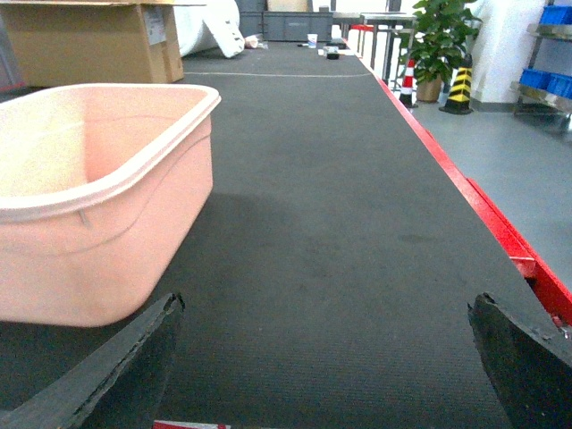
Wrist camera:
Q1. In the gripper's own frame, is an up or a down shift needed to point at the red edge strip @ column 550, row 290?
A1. down

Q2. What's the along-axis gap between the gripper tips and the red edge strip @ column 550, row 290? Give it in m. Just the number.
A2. 0.22

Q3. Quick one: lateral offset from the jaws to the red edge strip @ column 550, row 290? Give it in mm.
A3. right: 267

